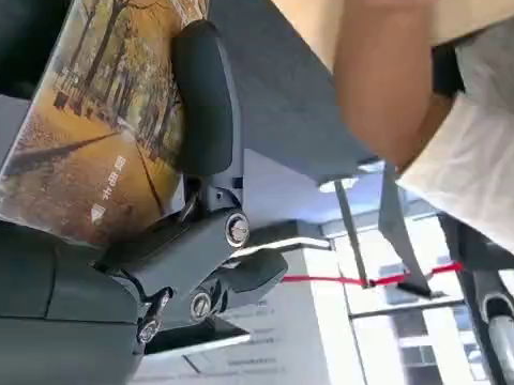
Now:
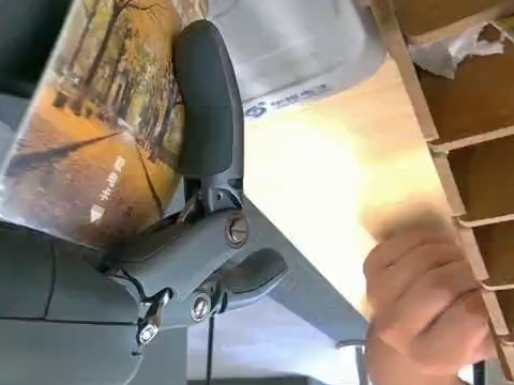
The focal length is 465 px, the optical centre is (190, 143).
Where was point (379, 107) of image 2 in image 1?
out of view
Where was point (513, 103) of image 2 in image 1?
out of view
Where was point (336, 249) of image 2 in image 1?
out of view
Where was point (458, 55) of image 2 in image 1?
out of view
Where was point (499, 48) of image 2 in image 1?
out of view
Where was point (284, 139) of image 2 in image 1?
out of view
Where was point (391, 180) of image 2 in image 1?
out of view
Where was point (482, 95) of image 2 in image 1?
out of view
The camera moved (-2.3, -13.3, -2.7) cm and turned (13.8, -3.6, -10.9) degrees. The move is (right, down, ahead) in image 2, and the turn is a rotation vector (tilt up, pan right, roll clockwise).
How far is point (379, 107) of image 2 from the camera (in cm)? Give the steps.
Match in image 1: out of view, so can't triangulate
Depth ≈ 22.6 cm
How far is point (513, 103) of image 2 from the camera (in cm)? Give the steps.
Match in image 1: out of view, so can't triangulate
Depth ≈ 10.9 cm
